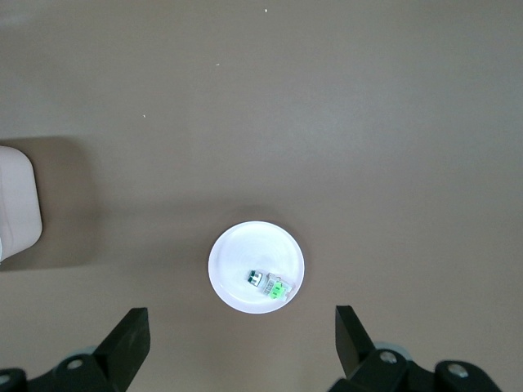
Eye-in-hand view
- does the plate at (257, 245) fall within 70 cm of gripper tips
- Yes.
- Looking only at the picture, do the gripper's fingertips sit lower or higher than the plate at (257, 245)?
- Lower.
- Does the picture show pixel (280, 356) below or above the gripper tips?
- Below.
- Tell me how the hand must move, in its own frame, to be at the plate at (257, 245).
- Right 0.3 cm, down 8.3 cm and forward 43.5 cm.
